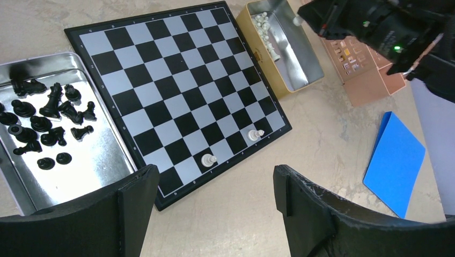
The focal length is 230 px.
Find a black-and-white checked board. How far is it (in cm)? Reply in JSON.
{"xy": [177, 90], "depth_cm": 36.2}
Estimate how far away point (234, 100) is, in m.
0.404
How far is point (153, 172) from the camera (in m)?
0.137
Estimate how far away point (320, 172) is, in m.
0.476
